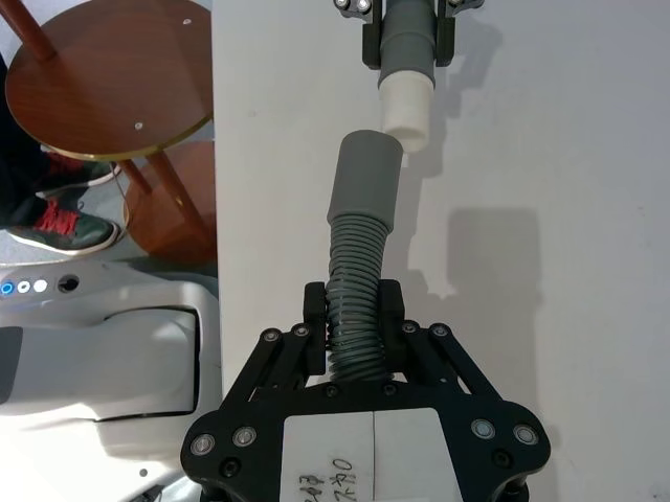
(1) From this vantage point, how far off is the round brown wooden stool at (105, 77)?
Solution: 63.0 cm
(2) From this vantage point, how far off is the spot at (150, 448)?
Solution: 44.2 cm
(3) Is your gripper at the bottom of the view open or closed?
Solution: It is closed around a grey ribbed hose.
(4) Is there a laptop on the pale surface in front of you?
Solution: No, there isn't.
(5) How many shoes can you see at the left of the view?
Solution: Two shoes are visible.
